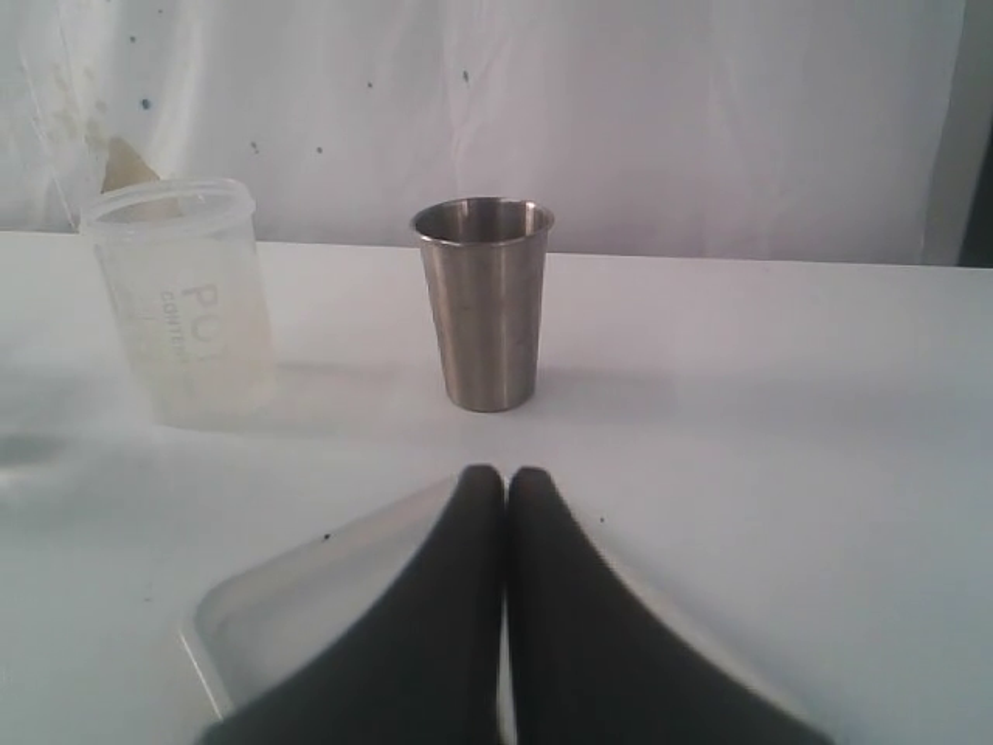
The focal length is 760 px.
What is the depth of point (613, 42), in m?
0.693
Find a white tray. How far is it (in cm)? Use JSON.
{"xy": [312, 596], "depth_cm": 36.4}
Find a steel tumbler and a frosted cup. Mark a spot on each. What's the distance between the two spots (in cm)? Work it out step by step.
Steel tumbler: at (483, 303), depth ≈ 45.4 cm
Frosted cup: at (179, 303), depth ≈ 45.9 cm
Difference in the image plane ≈ 18.2 cm
Depth difference = 45.9 - 45.4 = 0.5 cm
Total distance = √(difference in the image plane² + depth difference²) = √(18.2² + 0.5²) = 18.2 cm
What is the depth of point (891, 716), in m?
0.295
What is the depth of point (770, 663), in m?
0.320
